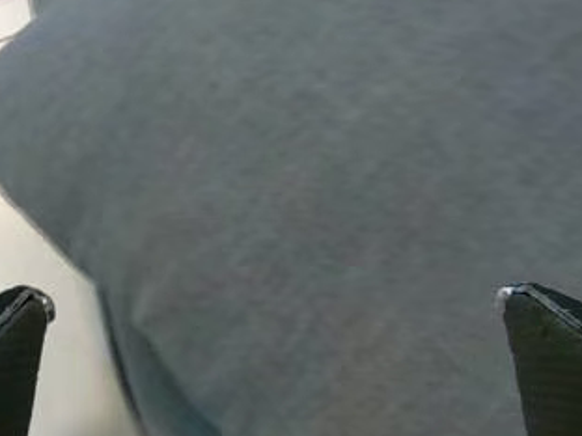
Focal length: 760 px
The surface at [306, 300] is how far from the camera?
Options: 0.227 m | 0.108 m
0.227 m
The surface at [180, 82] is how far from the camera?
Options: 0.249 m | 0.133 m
0.249 m
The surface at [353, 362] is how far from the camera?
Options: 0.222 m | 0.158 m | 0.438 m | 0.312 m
0.222 m
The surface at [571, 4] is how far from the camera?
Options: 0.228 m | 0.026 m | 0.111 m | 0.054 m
0.228 m
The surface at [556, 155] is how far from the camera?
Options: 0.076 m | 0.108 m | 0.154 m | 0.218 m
0.218 m
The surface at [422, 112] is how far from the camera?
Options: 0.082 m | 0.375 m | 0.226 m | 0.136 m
0.226 m
